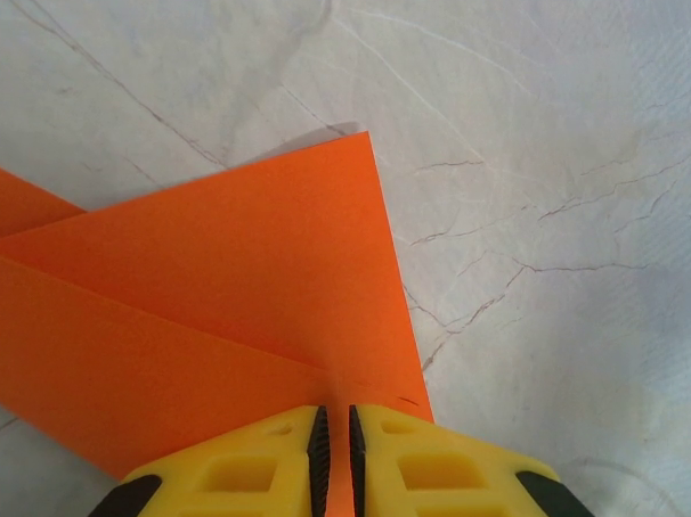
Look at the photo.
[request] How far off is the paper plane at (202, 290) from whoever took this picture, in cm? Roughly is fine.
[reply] 8 centimeters.
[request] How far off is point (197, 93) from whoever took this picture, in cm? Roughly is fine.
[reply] Around 7 centimeters.
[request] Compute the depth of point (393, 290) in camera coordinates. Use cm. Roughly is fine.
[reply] About 10 centimeters.
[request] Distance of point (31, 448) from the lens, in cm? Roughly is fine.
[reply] Close to 6 centimeters.
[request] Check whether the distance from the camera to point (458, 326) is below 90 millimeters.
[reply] no
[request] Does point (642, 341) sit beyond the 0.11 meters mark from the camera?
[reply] yes
